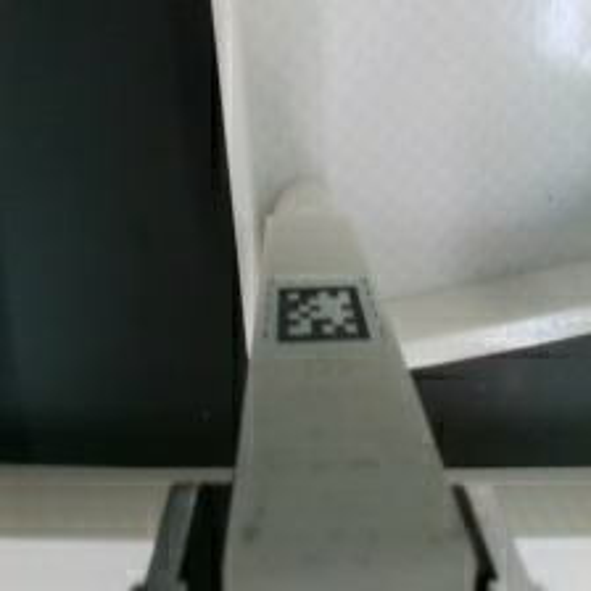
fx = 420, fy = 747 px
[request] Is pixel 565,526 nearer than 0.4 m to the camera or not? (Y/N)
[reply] Y
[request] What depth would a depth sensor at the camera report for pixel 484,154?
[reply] Pixel 484,154 sits about 0.174 m away.
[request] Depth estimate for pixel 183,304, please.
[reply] Maybe 0.185 m.
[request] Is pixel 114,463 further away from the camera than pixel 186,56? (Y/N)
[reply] Y
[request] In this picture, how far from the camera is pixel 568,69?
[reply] Roughly 0.168 m from the viewpoint.
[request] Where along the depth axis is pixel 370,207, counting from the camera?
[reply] Pixel 370,207 sits about 0.177 m away.
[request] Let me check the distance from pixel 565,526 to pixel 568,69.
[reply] Around 0.112 m.
